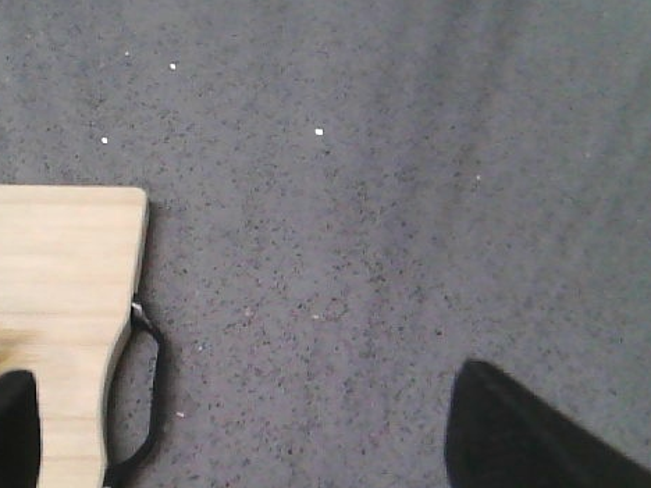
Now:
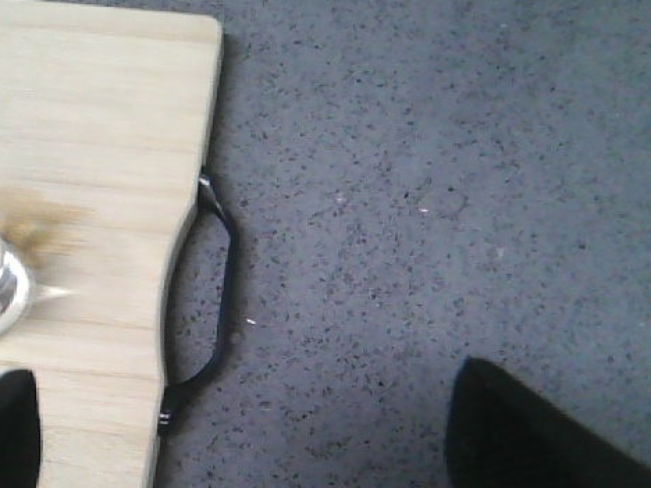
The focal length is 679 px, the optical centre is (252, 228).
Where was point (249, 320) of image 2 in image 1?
[178, 413]
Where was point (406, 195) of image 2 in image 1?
[300, 306]
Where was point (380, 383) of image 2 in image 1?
[289, 451]
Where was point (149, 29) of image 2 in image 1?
[89, 199]
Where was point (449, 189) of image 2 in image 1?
[333, 299]
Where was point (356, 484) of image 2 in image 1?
out of view
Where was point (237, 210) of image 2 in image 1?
[164, 327]
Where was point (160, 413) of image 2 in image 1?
[103, 487]
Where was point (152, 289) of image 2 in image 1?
[94, 387]
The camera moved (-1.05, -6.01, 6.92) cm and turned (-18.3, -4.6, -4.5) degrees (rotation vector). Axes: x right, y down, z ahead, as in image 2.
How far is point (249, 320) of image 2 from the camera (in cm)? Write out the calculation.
Match in image 1: (178, 413)
Lens distortion: small
Without the rotation = (178, 413) rotated by (18.3, 4.6, 4.5) degrees = (229, 187)
Parallax in y = 187 − 320 = -133 px
Pixels from centre = 187 − 228 = -41 px
Depth = (focal length × move down − pixels from centre × move ahead) ÷ parallax = (679 × (-6.01) − (-41) × 6.92) ÷ (-133) = (-4080.79 − (-283.72)) ÷ (-133) = -3797.07 ÷ (-133) = 28.5 cm
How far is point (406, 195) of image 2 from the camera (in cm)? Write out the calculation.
Match in image 1: (300, 306)
Lens distortion: small
Without the rotation = (300, 306) rotated by (18.3, 4.6, 4.5) degrees = (359, 93)
Parallax in y = 93 − 195 = -102 px
Pixels from centre = 93 − 228 = -135 px
Depth = (focal length × move down − pixels from centre × move ahead) ÷ parallax = (679 × (-6.01) − (-135) × 6.92) ÷ (-102) = (-4080.79 − (-934.2)) ÷ (-102) = -3146.59 ÷ (-102) = 30.8 cm
